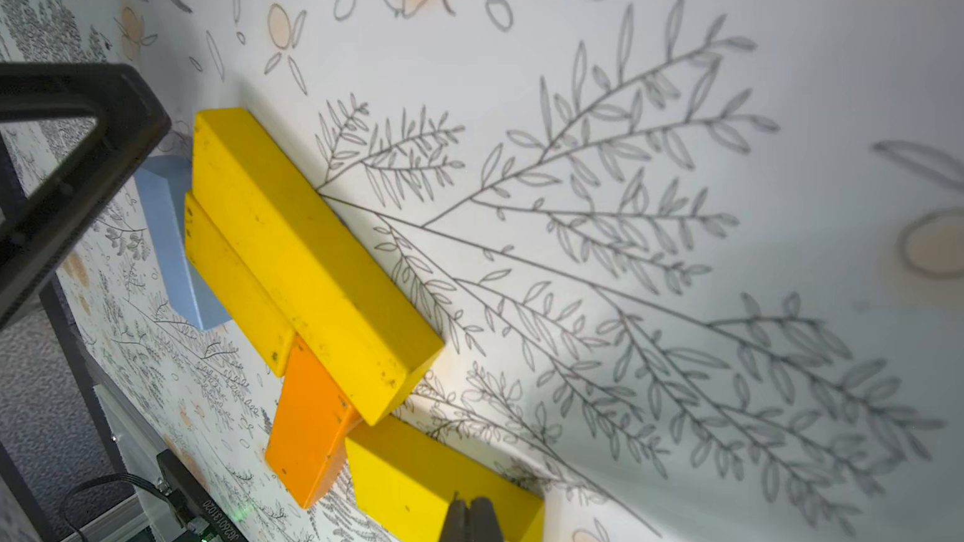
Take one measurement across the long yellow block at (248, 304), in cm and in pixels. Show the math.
Real size ≈ 5.8 cm
Edge pixels: (184, 219), (288, 357)
Size in pixels = sqrt((288 - 184)^2 + (357 - 219)^2) = 173 px
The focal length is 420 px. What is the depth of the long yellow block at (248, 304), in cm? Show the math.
Depth = focal length * real size / size in pixels = 420 * 5.8 / 173 = 14.1 cm
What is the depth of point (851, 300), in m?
0.06
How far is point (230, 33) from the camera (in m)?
0.12
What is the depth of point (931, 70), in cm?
4.7
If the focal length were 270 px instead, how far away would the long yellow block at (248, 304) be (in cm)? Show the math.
Depth = focal length * real size / size in pixels = 270 * 5.8 / 173 = 9.1 cm
